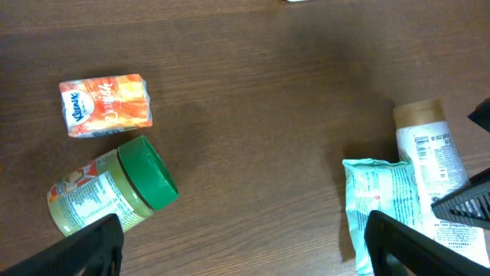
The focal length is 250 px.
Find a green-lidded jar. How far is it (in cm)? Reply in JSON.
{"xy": [121, 185], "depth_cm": 19.0}
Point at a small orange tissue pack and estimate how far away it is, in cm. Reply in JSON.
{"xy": [106, 102], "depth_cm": 23.8}
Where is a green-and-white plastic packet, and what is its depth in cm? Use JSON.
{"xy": [381, 185], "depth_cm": 26.4}
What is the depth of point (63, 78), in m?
0.260
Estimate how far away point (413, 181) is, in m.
0.258
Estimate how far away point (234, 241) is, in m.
0.261
